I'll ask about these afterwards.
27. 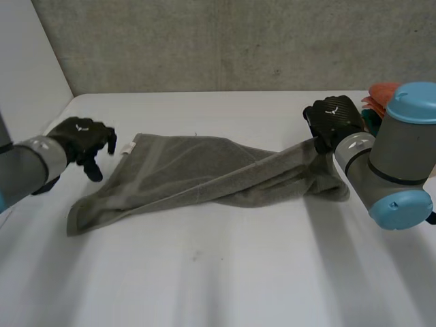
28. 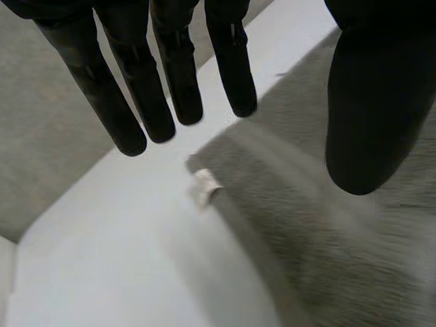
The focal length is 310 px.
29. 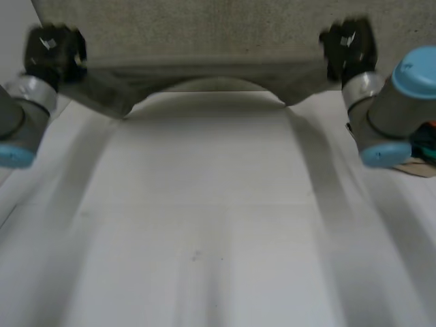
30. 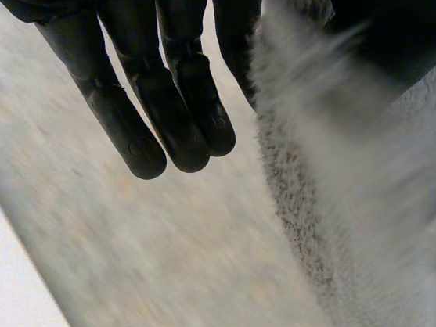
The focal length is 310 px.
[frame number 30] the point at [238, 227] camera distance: 458 millimeters
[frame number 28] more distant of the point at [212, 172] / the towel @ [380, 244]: the point at [212, 172]
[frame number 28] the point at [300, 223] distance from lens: 242 millimeters
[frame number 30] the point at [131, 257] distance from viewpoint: 444 millimeters
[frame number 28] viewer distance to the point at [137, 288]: 299 millimeters
